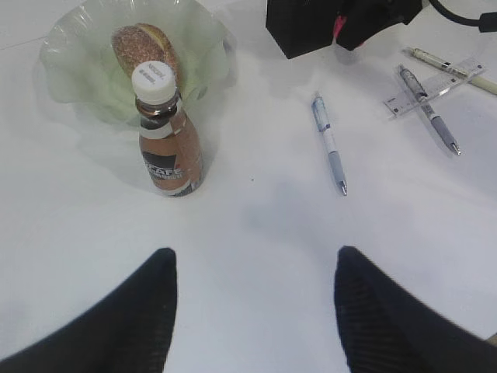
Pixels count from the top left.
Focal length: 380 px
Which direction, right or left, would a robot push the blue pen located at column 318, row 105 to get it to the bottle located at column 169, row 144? Left
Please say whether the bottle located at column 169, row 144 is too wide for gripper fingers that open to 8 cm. No
